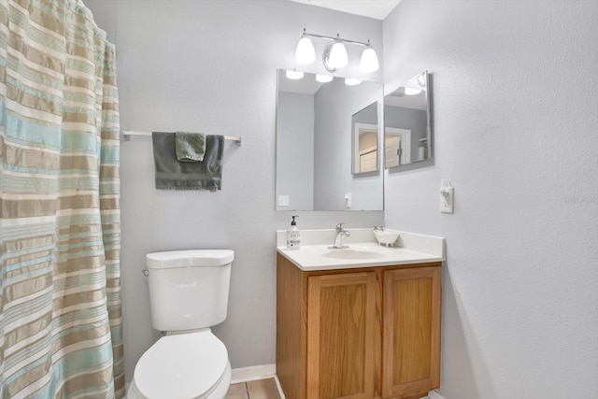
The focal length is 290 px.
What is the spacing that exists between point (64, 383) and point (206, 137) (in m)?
1.29

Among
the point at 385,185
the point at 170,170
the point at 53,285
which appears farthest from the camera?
the point at 385,185

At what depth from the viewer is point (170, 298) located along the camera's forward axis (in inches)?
59.1

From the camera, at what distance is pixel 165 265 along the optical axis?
1491mm

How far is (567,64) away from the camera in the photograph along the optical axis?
3.20 feet

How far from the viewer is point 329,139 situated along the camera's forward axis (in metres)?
1.98

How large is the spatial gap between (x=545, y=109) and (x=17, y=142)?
1754 millimetres

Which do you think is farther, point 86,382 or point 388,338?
point 388,338

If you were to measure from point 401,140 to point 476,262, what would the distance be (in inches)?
32.9

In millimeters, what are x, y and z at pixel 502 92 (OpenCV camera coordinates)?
(842, -441, 1189)

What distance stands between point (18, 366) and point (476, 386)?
173 centimetres

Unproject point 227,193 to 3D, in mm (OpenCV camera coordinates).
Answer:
(-442, -35, 1776)

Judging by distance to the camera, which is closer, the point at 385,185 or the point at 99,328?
the point at 99,328

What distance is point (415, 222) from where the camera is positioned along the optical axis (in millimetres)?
1733

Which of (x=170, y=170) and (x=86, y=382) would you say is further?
(x=170, y=170)

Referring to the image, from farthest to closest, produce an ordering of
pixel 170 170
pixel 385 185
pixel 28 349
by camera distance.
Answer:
pixel 385 185 > pixel 170 170 > pixel 28 349

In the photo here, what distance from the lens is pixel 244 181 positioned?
5.91 feet

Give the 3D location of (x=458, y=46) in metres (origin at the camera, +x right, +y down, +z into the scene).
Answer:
(0.79, -0.76, 1.42)

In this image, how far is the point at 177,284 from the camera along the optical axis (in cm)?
151

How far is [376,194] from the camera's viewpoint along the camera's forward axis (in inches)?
80.3

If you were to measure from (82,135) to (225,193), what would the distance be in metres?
0.77

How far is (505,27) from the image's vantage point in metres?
1.18

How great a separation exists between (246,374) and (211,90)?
5.82 feet
